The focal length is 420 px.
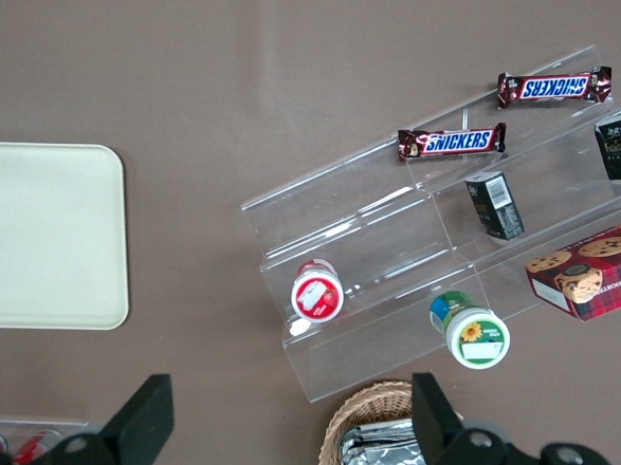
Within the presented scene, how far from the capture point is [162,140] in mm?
574

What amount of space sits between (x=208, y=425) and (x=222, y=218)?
0.31 meters

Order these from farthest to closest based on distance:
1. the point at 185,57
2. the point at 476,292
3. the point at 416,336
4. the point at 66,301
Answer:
the point at 66,301 > the point at 185,57 > the point at 416,336 > the point at 476,292

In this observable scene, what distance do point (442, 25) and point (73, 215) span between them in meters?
0.56

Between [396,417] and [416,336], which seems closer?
[416,336]

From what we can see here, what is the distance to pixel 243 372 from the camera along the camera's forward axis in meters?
0.61

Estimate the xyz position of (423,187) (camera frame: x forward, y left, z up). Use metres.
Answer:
(0.568, -0.155, 0.061)

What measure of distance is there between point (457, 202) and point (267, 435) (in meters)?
0.44

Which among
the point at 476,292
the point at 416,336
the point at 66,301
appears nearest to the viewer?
the point at 476,292

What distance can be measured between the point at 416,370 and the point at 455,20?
1.581ft

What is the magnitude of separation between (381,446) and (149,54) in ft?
1.94

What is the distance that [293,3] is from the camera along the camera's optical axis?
21.43 inches

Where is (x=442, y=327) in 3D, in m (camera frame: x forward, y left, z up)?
(0.378, -0.120, -0.086)

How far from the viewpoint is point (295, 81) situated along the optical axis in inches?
22.00

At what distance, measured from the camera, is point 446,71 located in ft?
1.81

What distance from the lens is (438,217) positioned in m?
0.58

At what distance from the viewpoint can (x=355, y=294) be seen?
0.59 meters

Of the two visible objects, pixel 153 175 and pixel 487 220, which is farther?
pixel 153 175

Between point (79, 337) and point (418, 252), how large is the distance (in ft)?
1.63

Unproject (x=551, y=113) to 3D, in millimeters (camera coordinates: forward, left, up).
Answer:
(551, -319, 158)

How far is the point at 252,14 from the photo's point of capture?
0.55 m

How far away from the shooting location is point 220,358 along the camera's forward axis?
613 mm

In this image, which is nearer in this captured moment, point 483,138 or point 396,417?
point 483,138
